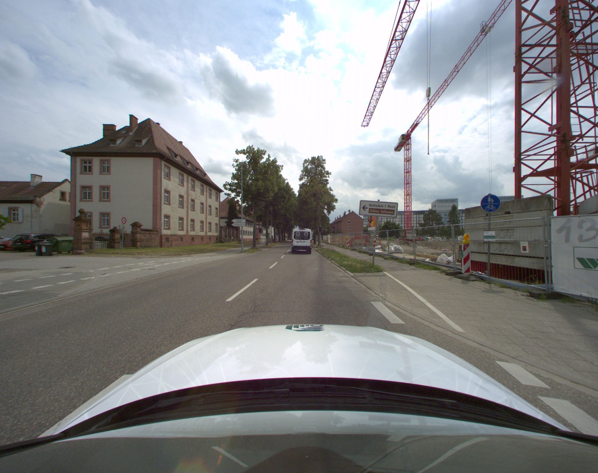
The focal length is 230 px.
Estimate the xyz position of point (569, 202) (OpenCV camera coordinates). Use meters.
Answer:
(9.86, -1.24, 8.35)

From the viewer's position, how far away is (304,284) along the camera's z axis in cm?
780

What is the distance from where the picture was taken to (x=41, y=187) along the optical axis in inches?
1243

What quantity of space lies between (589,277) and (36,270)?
19.5 m

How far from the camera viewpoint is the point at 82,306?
5389 mm

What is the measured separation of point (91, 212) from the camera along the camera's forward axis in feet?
95.3

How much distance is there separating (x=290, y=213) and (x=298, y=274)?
2148 inches

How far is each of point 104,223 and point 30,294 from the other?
96.4 feet

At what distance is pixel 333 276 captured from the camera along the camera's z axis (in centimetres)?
954

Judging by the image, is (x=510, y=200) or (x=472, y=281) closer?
(x=472, y=281)

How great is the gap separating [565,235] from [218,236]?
51.8 metres

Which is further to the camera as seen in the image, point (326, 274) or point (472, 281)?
point (326, 274)

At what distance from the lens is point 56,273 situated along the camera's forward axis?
392 inches

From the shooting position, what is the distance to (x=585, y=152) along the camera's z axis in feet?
30.2

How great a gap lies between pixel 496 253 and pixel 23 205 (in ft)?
153

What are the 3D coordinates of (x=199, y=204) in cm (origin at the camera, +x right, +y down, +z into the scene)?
(-1765, -549, 4125)

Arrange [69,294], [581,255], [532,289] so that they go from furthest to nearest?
1. [69,294]
2. [532,289]
3. [581,255]

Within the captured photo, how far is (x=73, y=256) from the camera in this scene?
17845mm

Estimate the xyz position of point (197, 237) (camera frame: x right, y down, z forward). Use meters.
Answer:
(-17.59, 0.12, 40.43)

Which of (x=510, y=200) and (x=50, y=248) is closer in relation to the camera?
(x=510, y=200)

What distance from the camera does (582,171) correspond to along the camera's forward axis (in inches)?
368

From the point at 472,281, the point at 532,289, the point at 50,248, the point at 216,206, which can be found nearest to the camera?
the point at 532,289

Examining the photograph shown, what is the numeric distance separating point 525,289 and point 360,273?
5184 mm
